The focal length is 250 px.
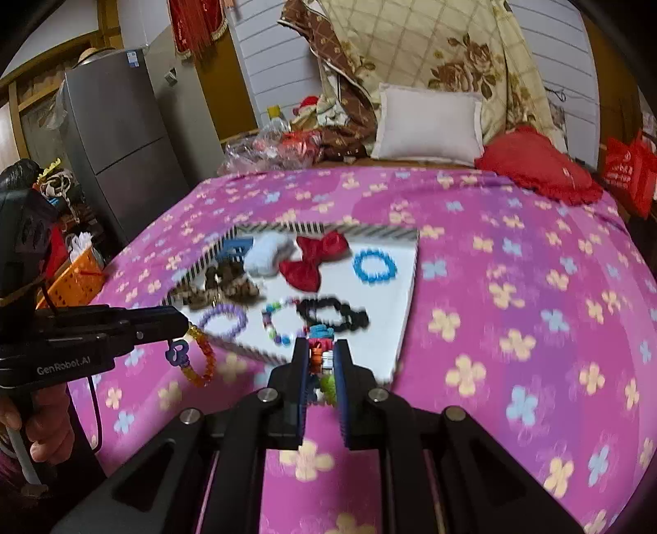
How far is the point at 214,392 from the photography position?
24.1cm

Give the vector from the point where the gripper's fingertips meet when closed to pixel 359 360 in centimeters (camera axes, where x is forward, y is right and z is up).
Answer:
(10.8, 4.1, -4.2)

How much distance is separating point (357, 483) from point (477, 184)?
22.83 inches

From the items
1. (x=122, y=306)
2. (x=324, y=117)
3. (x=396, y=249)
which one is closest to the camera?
(x=396, y=249)

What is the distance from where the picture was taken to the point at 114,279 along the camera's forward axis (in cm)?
52.6

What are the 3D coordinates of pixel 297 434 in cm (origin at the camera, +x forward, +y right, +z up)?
(6.6, -0.6, -4.6)

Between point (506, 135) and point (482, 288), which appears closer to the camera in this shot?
point (482, 288)

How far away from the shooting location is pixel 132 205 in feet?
3.520

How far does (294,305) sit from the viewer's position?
0.314m

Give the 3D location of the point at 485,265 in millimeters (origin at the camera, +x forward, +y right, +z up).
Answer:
(287, 230, 21)

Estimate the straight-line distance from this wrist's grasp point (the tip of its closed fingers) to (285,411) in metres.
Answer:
0.057

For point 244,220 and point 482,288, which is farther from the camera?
point 244,220

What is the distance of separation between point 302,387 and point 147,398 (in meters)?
0.289

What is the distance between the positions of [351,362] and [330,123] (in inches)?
38.58

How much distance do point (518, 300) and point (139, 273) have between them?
73.1cm

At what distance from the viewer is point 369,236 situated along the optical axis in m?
0.360

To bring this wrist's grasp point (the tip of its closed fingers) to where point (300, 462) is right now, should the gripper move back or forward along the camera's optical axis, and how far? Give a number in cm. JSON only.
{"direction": "forward", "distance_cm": 4.3}

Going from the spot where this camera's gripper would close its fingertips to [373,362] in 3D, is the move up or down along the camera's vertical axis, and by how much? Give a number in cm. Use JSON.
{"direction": "down", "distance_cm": 4.3}

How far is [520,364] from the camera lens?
7.05 inches

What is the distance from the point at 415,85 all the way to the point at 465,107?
0.224 m

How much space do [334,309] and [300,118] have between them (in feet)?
3.287

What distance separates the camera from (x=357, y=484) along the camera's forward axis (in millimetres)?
148

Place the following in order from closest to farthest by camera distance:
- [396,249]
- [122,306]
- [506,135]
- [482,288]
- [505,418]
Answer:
[505,418]
[482,288]
[396,249]
[122,306]
[506,135]

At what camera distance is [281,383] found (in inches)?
3.42

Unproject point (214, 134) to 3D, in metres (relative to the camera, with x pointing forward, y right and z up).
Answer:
(1.346, -0.670, 0.957)

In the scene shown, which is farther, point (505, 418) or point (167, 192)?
point (167, 192)

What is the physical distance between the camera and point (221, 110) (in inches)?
45.91
